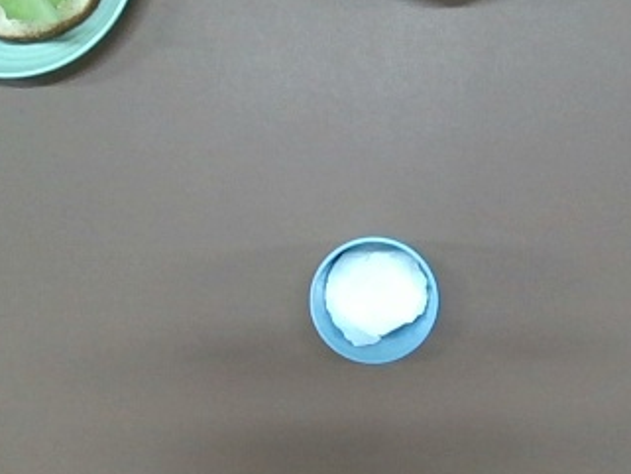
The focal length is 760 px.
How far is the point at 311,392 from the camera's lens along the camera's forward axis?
1.902ft

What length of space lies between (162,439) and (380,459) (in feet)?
0.561

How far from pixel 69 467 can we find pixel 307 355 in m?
0.212

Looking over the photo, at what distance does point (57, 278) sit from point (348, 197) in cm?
23.0

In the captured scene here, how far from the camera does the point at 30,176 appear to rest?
1.908ft

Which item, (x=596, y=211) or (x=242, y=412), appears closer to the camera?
(x=596, y=211)

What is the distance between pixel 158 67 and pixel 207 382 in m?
0.237

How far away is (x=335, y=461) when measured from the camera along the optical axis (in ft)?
1.916

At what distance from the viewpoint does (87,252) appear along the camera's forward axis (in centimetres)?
58.4

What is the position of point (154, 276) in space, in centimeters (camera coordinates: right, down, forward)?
(-12.1, 3.0, 58.1)

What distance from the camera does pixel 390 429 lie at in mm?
578

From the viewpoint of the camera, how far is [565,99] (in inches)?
21.26

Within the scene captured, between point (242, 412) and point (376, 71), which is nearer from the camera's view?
point (376, 71)

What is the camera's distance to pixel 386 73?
55.0 cm

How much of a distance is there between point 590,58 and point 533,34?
0.044 meters

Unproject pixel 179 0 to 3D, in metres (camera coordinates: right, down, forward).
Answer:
(-0.096, -0.168, 0.558)

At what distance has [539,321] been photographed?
0.558 metres

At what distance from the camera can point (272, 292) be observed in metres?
0.575

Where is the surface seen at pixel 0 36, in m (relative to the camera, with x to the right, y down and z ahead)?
(-0.221, -0.141, 0.554)

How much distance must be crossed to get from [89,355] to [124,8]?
259 mm

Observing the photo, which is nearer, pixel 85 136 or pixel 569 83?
pixel 569 83
